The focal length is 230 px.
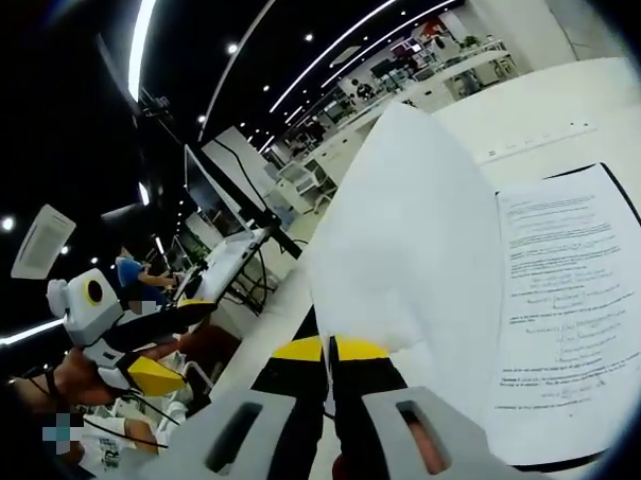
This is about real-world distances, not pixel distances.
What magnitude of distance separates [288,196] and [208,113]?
2.148 m

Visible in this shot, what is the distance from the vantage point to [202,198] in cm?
53.8

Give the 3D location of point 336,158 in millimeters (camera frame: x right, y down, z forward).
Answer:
(198, -997, 2608)

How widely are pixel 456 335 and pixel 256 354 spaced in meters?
0.353

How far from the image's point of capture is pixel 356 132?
2.325 m

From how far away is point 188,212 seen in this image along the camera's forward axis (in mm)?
5045

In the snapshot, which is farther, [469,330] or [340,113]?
[340,113]

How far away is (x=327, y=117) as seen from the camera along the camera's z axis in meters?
5.066

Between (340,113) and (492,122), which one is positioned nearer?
(492,122)

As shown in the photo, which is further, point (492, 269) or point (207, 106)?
point (207, 106)

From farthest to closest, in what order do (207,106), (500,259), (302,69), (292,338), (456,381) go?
(302,69) → (207,106) → (292,338) → (500,259) → (456,381)

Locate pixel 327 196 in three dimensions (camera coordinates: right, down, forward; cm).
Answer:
(10.4, -65.8, 334.9)

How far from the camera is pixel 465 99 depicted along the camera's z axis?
24.33 inches

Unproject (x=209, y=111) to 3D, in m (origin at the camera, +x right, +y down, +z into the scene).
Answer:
(-1.939, -2.230, 3.094)

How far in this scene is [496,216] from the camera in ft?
0.678

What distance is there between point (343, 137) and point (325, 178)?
77.5cm

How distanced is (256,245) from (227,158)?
4.487 meters

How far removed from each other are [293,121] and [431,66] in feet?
11.949

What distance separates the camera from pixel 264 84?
12.751ft

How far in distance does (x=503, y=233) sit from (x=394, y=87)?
5730 mm

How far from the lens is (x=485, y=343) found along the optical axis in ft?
0.428

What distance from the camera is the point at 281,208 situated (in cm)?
404.9

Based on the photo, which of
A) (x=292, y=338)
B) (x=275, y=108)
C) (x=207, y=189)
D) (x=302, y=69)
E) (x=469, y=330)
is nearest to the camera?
(x=469, y=330)
